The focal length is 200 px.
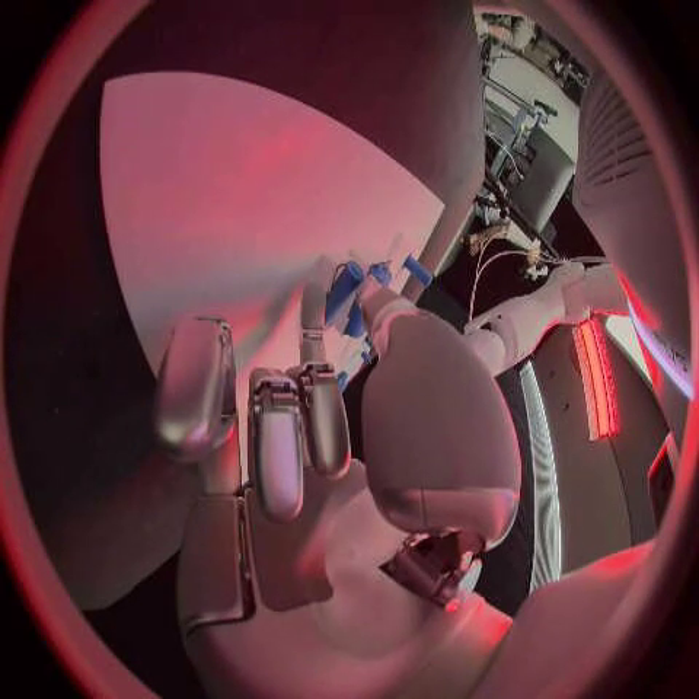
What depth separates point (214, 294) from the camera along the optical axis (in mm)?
77

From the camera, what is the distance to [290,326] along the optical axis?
144 millimetres

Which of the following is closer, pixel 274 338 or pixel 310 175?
pixel 310 175

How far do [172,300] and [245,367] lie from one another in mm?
71

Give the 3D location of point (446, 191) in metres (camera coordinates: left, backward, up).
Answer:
(-0.162, -0.246, 0.199)

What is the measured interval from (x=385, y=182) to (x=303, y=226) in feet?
0.25

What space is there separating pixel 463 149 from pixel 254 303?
0.33 m

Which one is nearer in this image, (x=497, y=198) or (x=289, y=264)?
(x=289, y=264)

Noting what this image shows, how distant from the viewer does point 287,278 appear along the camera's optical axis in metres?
0.11

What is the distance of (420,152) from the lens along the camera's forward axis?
13.3 cm

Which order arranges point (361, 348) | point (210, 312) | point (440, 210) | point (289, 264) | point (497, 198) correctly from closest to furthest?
1. point (210, 312)
2. point (289, 264)
3. point (440, 210)
4. point (361, 348)
5. point (497, 198)

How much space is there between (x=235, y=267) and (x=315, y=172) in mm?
53

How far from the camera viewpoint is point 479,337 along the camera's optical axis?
0.33m

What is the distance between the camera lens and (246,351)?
119 mm

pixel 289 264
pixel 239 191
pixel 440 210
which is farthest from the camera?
pixel 440 210

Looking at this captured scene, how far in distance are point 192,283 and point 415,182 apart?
0.20 meters

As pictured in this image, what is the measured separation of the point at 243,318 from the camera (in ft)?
0.33

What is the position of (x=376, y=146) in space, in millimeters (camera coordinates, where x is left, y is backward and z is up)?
(-21, -97, 102)

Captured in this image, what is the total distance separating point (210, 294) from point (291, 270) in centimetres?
4.9

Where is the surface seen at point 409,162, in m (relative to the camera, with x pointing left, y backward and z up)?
(-0.056, -0.133, 0.127)

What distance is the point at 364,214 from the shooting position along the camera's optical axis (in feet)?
0.43

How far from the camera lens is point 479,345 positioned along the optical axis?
0.33 meters

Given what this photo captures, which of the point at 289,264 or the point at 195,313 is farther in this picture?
the point at 289,264
